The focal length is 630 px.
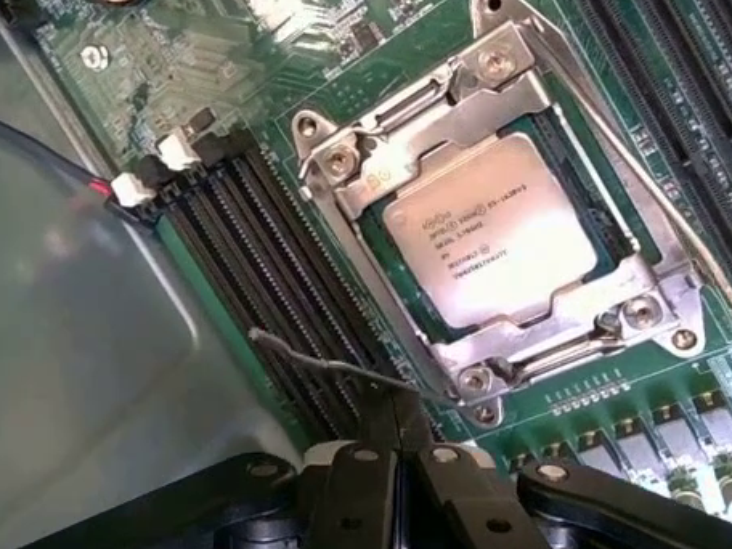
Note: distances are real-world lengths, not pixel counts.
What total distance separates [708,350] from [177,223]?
0.489ft

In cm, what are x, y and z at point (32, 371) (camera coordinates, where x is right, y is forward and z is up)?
(-7.9, 14.6, -2.3)

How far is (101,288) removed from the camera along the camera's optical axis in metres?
0.174

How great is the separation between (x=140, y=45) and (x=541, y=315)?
0.135 metres

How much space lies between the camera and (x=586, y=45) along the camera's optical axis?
0.470ft

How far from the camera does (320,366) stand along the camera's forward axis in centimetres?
19.4

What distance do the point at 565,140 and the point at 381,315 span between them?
0.229 feet

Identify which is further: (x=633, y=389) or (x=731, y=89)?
(x=633, y=389)

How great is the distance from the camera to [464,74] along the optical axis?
152 millimetres

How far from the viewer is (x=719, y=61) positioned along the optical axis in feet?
0.447

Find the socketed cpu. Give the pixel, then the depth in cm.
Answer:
(511, 235), 15.7 cm

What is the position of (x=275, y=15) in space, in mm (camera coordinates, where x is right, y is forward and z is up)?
(-24, 163, 69)

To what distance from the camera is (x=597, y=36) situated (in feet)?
0.463

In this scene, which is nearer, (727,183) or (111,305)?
(727,183)

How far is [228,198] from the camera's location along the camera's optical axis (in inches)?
7.13

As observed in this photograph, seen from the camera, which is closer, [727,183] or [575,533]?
[575,533]

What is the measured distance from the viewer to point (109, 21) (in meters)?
0.178

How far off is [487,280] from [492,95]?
46 mm
